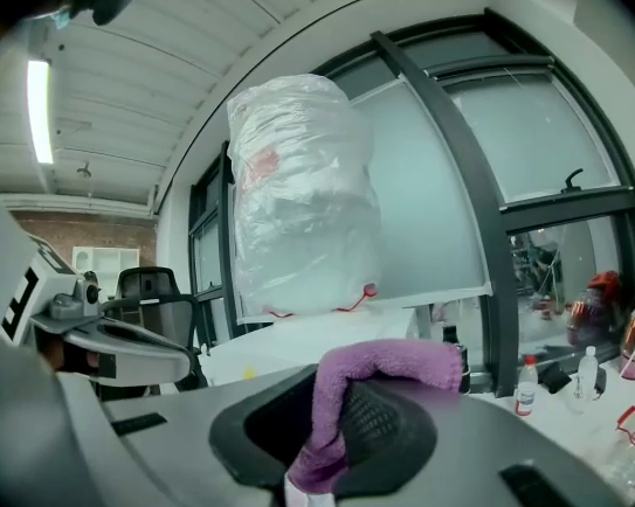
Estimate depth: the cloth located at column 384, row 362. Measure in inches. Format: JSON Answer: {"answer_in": 2.6}
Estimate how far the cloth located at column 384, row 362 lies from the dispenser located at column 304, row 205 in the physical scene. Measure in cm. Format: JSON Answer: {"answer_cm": 18.9}
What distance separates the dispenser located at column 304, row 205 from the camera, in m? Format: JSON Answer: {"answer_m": 0.215}
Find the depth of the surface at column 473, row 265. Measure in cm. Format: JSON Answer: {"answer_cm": 54.8}
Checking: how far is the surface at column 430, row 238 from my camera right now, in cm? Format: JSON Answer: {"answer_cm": 65.8}
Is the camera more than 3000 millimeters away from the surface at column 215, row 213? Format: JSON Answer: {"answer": false}
